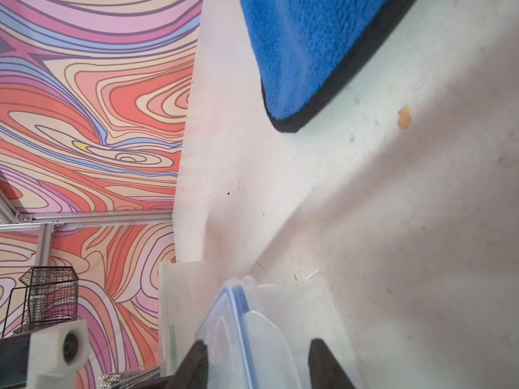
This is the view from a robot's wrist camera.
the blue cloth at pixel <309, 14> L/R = Right.
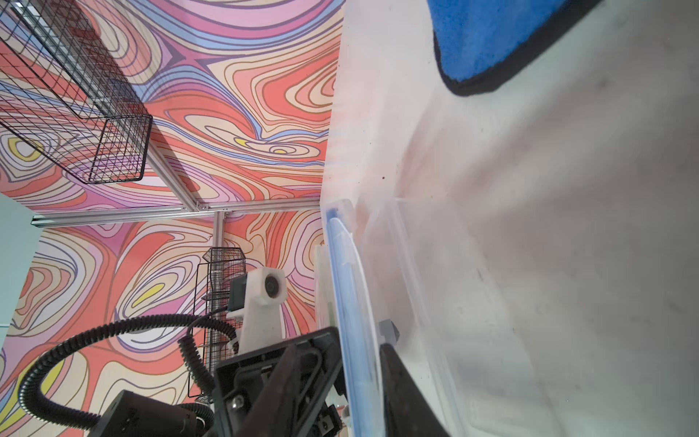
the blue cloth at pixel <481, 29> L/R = Right.
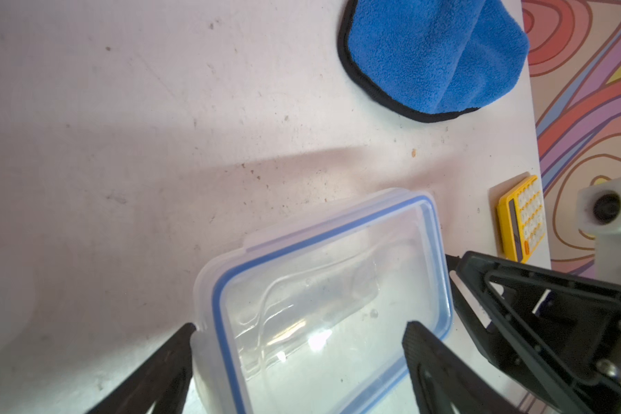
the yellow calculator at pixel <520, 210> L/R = Right.
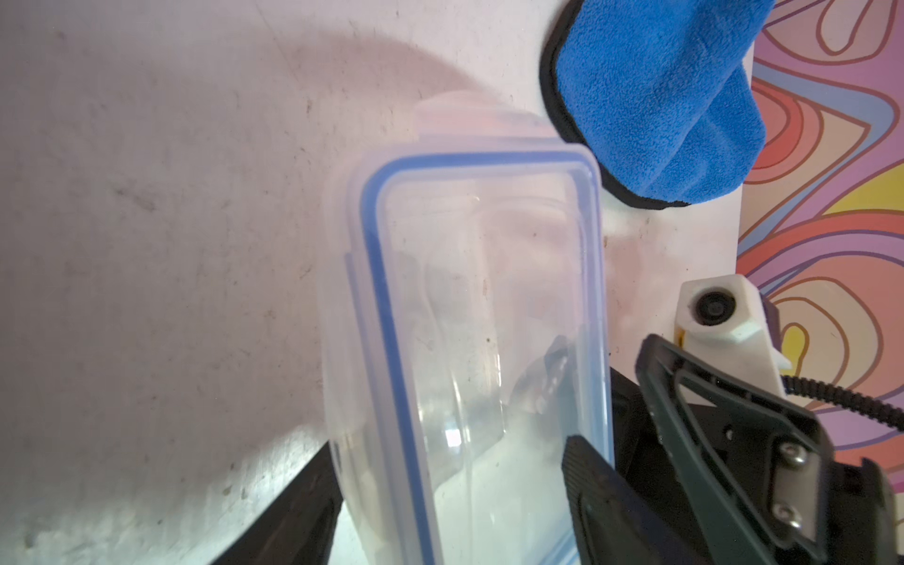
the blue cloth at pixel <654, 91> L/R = Right.
